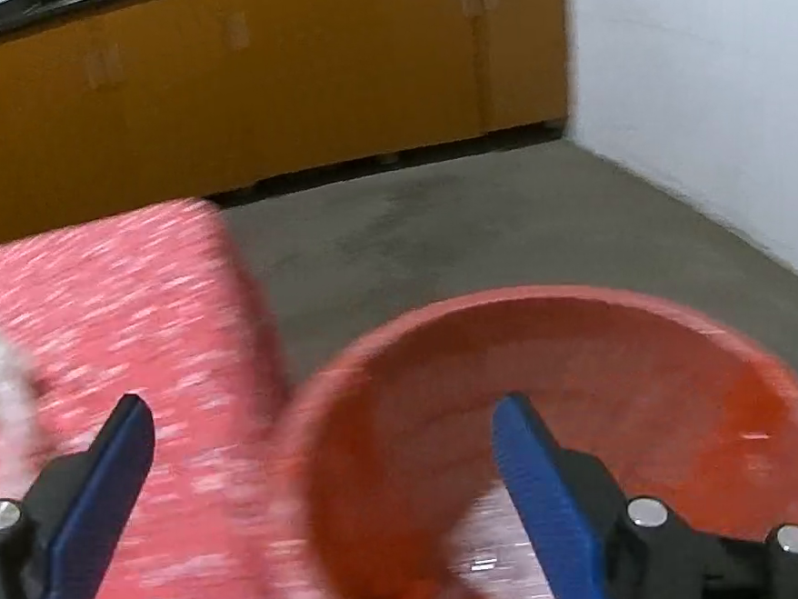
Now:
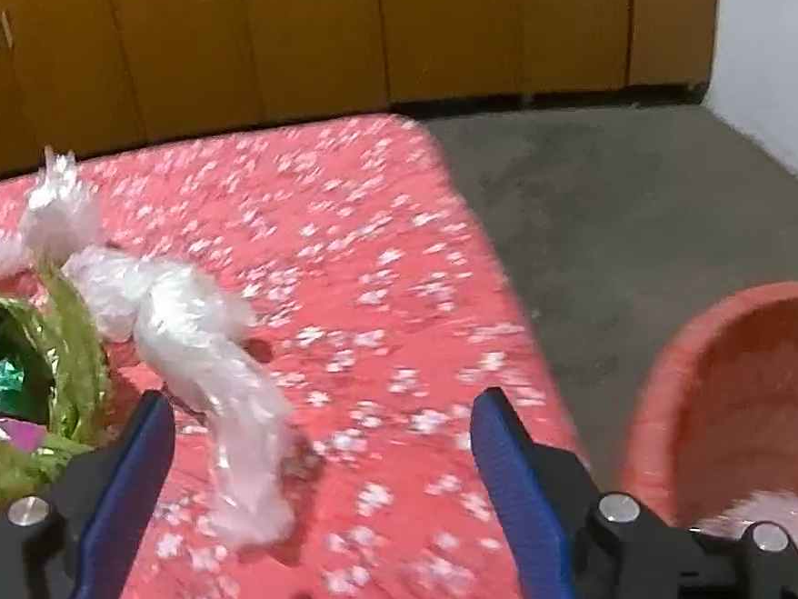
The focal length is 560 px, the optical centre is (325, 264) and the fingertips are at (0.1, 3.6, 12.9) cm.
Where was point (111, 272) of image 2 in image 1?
out of view
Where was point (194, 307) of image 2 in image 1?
out of view
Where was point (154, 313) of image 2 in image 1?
out of view
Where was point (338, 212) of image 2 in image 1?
[119, 282]
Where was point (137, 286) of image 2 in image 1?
out of view
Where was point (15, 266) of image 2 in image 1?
out of view
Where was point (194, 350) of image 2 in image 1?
out of view
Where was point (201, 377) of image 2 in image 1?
out of view
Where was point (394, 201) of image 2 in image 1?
[160, 270]
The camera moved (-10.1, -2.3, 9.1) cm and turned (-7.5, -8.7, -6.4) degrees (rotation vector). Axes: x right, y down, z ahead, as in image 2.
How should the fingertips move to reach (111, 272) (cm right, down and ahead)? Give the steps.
In image 1: out of view, so can't triangulate
Depth ≈ 25.4 cm
Right of the camera ≈ -10.3 cm
Down from the camera ≈ 0.4 cm
From the fingertips = (right, down, depth) - fingertips = (-10.3, 0.4, 25.4) - (0.1, 3.6, 12.9) = (-10.4, -3.2, 12.5) cm
Would the fingertips close on that exact spot? no
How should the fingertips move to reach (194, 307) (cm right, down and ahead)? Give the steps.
In image 1: out of view, so can't triangulate
Depth ≈ 22.0 cm
Right of the camera ≈ -5.3 cm
Down from the camera ≈ 1.7 cm
From the fingertips = (right, down, depth) - fingertips = (-5.3, 1.7, 22.0) - (0.1, 3.6, 12.9) = (-5.4, -1.9, 9.1) cm
Would the fingertips close on that exact spot? no
